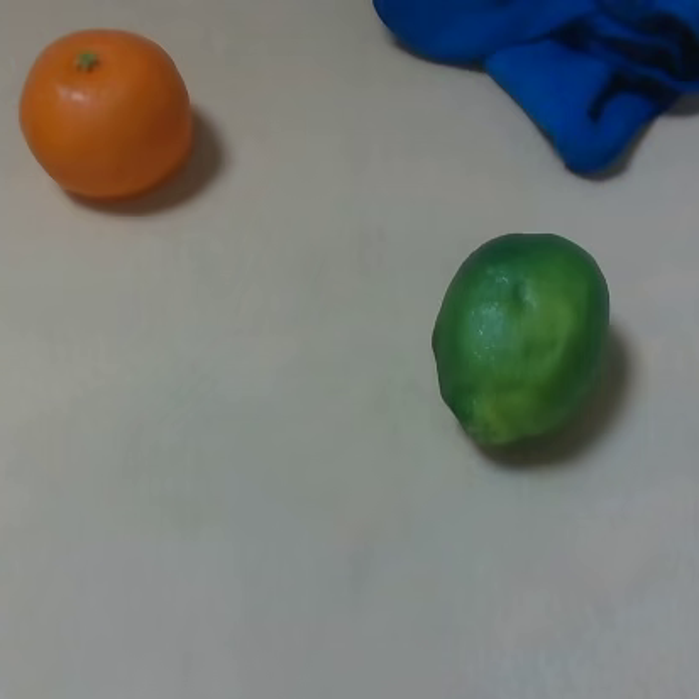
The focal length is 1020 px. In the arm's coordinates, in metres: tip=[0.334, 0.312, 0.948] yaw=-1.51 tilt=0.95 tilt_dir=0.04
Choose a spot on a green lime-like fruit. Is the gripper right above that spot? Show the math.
Green lime-like fruit: pixel (520, 337)
Where the gripper would land: below the picture
Gap right in the picture ≈ 0.064 m
Gap up in the picture ≈ 0.170 m
Picture right, in the arm's axes = (cos(yaw), sin(yaw)) = (cos(-1.51), sin(-1.51)) = (0.061, -0.998)
Picture up, in the arm's axes = (-sin(yaw), cos(yaw)) = (0.998, 0.061)
Move = gap right × picture right + gap up × picture up = 0.064 × (0.061, -0.998) + 0.170 × (0.998, 0.061) = (0.174, -0.054) m
Target = tip + move = (0.334, 0.312) + (0.174, -0.054) = (0.508, 0.258) m
Length of the move = √(0.174² + (-0.054)²) = 0.182 m
Lined up (within 0.02 m)? 0.182 ≥ 0.02, so no
